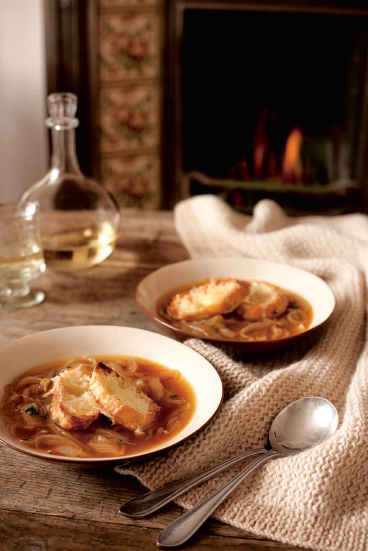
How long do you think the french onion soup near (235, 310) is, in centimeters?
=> 15 cm
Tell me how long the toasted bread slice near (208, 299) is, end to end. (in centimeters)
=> 8 cm
